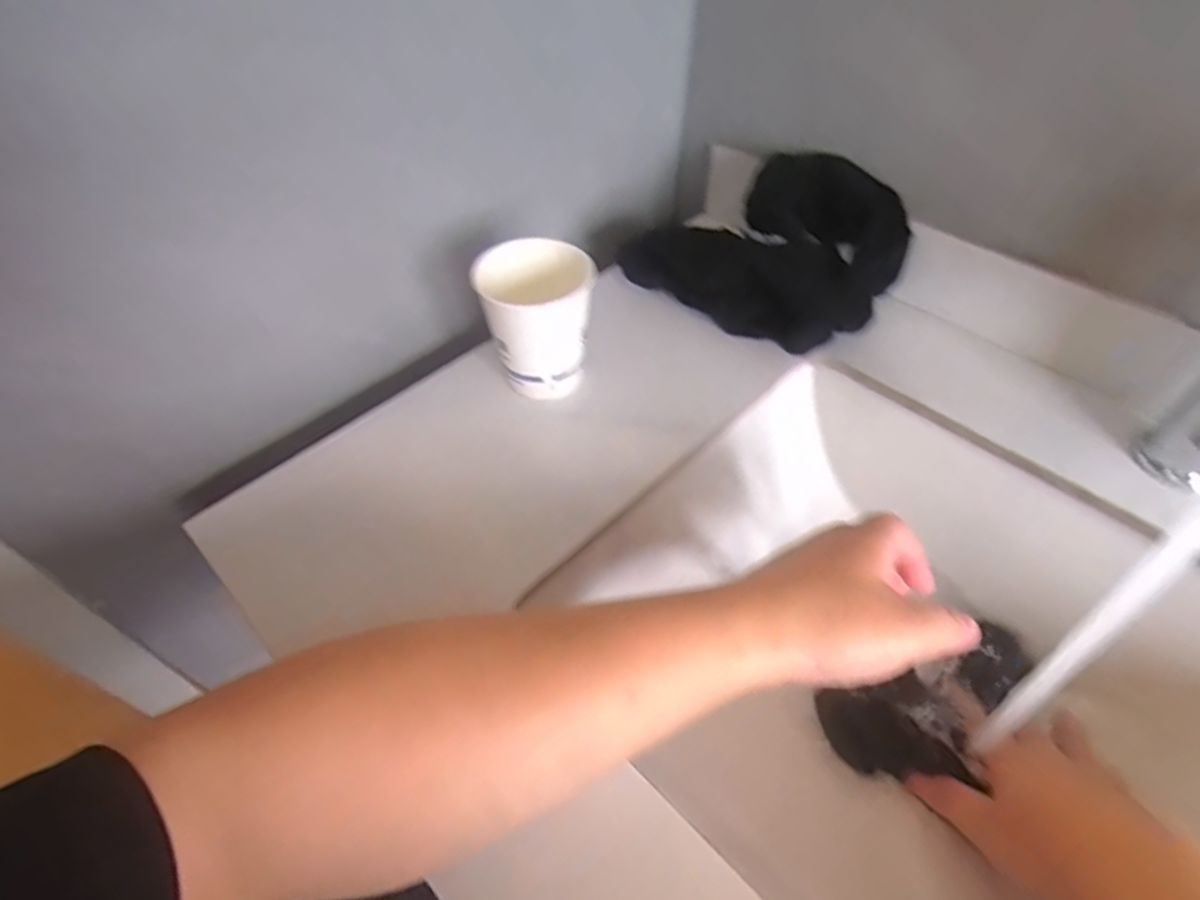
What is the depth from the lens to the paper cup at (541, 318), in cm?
41.2
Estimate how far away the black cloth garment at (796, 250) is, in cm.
47.1
